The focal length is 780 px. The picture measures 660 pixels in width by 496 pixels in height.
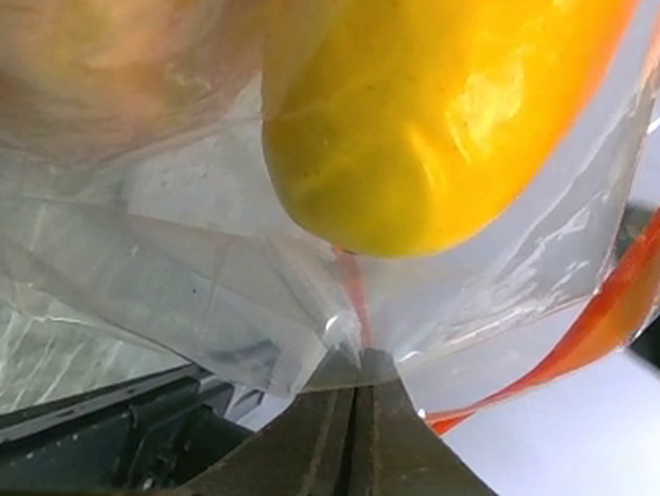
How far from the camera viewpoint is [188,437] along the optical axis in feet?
1.761

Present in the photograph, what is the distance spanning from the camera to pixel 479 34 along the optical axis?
0.092 metres

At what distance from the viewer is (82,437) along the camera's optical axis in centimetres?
39.0

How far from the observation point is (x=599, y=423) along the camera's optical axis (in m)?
0.789

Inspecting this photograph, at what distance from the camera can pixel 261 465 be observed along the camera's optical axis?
0.088 meters

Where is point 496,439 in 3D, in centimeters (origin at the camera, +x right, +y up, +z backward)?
(17.8, -20.5, -80.8)

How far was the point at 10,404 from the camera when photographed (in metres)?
0.308

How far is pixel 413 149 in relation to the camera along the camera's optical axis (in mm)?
97

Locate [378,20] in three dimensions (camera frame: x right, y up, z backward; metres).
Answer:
(0.006, 0.027, -0.093)

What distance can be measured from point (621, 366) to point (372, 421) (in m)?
0.755

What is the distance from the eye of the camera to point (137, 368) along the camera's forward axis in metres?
0.430

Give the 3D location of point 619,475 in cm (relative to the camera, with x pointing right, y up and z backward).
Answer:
(30.4, -23.9, -78.3)

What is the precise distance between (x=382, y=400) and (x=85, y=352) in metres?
0.271

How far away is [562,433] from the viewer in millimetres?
796
